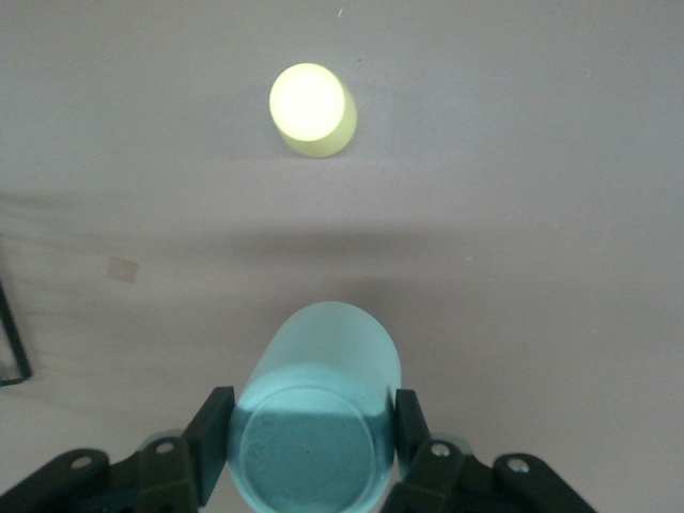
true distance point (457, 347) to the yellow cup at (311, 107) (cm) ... 28.0
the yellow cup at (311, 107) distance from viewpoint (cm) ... 30.7
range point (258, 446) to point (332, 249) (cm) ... 29.1
